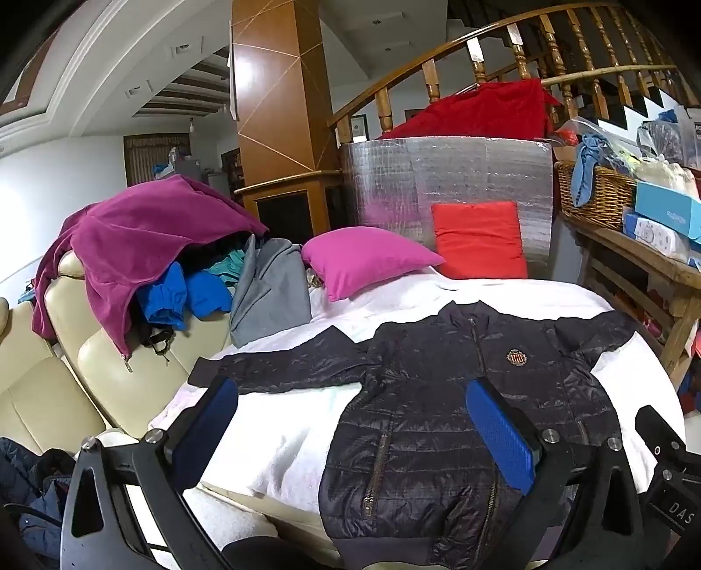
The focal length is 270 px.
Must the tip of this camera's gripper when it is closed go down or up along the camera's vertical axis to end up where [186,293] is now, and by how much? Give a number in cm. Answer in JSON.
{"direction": "up", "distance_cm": 5.0}

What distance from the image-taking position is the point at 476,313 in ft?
2.198

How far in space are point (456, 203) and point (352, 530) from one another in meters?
1.230

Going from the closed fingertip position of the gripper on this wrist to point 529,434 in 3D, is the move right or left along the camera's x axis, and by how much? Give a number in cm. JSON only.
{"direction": "right", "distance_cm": 5.8}

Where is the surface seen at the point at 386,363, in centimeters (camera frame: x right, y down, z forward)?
(7.4, 12.9, 53.6)

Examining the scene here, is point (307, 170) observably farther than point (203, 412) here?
Yes

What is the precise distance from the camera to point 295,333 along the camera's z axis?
30.15 inches

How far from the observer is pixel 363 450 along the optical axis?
368 millimetres

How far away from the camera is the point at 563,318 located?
51.5cm

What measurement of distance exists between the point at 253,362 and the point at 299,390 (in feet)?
0.521

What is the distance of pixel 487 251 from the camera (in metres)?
0.978

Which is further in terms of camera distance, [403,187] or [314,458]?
[403,187]

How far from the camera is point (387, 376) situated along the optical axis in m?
0.510

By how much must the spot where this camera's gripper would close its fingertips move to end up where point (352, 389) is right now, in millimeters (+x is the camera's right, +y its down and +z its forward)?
(4, 144, 387)

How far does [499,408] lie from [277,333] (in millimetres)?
745

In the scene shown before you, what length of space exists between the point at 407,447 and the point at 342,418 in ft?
0.398

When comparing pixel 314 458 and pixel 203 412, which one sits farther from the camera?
pixel 314 458

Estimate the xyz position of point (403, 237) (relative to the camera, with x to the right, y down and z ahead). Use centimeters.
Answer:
(17.9, -21.1, 88.7)

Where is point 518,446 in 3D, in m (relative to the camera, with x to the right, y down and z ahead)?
(0.053, 0.046, 0.063)

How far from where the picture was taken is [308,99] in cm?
92.0

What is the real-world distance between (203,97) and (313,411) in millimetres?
5090

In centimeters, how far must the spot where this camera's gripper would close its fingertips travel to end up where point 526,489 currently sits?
9.7

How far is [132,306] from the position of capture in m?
0.477

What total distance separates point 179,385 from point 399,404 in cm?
52.6

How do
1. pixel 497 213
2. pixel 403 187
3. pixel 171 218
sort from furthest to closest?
1. pixel 403 187
2. pixel 497 213
3. pixel 171 218

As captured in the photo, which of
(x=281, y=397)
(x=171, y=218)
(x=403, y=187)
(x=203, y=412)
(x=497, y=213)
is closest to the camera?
(x=203, y=412)

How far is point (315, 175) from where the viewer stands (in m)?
1.025
